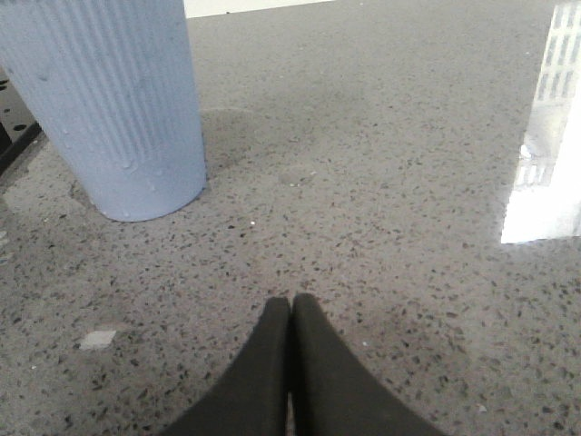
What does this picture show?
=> A pale-blue ribbed container stands on a speckled grey surface, with a dark, blurry pointed shape at the bottom edge and a bright white patch on the right.
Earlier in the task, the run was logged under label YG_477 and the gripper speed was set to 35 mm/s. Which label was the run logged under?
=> YG_477
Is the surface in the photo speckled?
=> Yes, it is speckled.
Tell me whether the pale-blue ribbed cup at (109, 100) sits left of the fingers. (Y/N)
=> Y
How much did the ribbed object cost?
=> I can't tell its price from the photo.
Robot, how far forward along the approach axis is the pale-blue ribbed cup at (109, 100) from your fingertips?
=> Roughly 0.072 meters.
